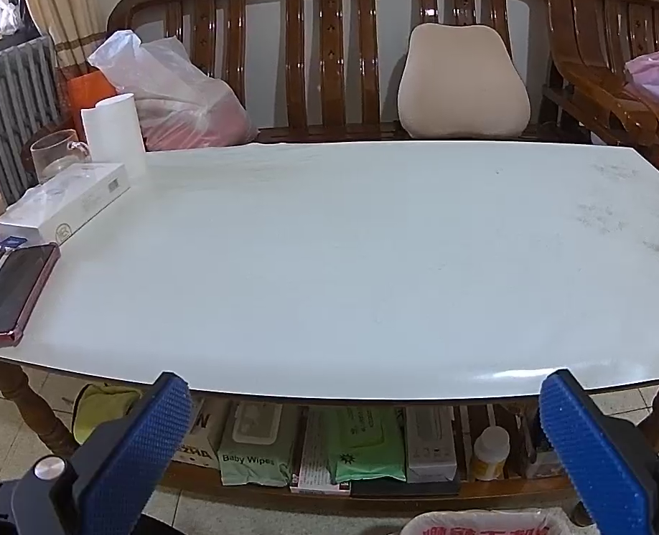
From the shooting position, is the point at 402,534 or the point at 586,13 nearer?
the point at 402,534

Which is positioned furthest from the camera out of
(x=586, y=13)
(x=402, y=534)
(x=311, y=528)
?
(x=586, y=13)

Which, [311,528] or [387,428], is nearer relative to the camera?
[387,428]

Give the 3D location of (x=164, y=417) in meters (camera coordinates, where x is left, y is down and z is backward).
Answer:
(0.041, 0.037, -0.098)

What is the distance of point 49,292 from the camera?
418 millimetres

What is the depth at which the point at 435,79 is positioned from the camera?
1215 millimetres

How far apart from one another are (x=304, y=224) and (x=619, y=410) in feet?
2.678

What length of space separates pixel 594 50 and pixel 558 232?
120.7 cm

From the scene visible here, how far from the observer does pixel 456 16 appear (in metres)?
1.302

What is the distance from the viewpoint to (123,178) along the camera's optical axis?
23.66 inches

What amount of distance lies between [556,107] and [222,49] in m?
1.244

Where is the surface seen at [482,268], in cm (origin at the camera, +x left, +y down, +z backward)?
(-14.2, 0.2, -39.6)

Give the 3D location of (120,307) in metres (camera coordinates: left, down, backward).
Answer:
(0.202, 0.039, -0.392)

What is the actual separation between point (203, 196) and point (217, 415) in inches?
12.00

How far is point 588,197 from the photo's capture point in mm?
490

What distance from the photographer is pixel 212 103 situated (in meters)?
1.145

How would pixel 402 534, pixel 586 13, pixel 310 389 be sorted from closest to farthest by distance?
pixel 310 389 → pixel 402 534 → pixel 586 13

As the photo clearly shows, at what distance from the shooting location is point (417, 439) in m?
0.561

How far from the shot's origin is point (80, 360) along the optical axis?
13.46 inches

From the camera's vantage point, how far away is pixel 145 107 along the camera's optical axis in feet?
3.463

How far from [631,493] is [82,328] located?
424 millimetres

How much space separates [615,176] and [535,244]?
25.8 cm

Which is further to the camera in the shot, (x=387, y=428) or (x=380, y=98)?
(x=380, y=98)
